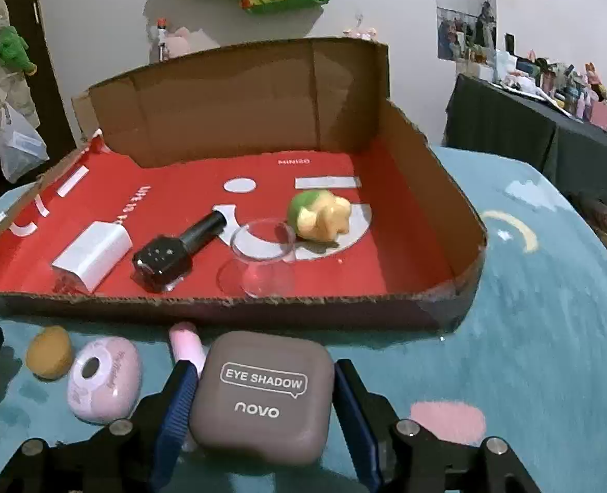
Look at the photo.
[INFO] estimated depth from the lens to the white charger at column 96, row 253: 20.1 cm
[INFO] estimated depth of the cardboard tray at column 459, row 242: 15.5 cm
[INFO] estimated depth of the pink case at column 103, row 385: 12.2 cm
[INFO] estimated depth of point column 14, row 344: 16.0 cm
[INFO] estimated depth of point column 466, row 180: 33.1 cm
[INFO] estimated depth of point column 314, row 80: 31.7 cm
